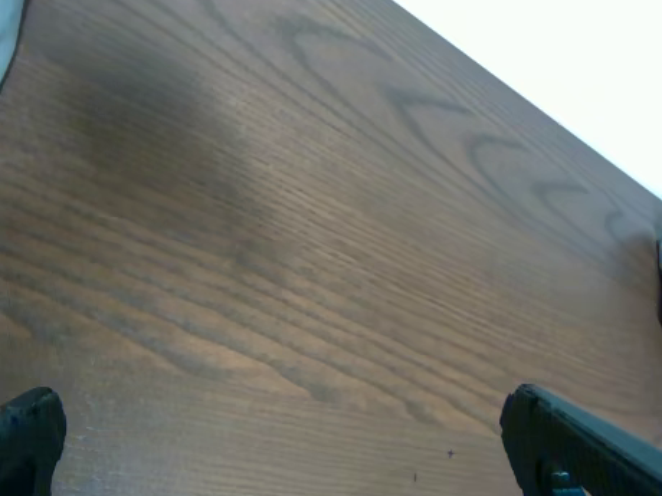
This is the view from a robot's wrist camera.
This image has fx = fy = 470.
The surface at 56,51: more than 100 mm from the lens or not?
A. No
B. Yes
B
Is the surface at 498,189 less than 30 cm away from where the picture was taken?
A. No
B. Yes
A
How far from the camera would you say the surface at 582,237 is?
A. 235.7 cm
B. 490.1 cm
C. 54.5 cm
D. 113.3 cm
C
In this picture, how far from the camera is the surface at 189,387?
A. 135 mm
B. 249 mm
B
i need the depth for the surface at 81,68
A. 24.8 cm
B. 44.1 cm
A
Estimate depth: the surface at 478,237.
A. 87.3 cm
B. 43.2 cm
B
